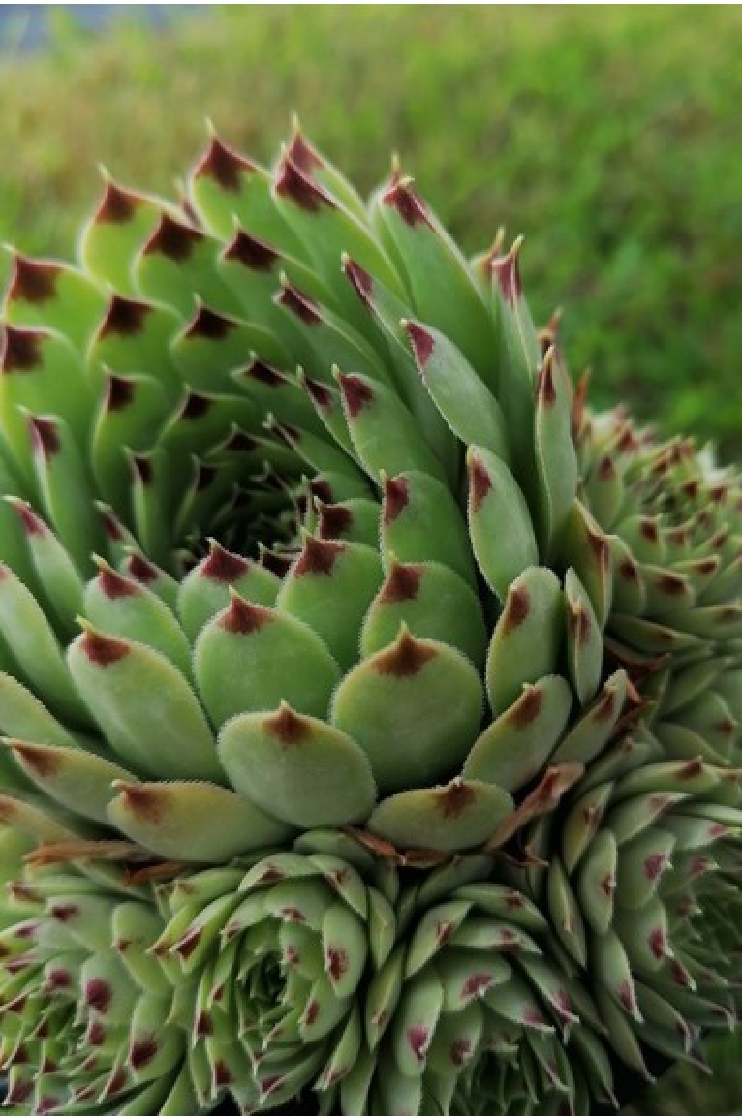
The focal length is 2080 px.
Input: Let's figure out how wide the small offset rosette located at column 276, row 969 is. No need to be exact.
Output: about 0.04 metres
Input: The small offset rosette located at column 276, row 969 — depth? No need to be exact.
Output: about 0.28 metres
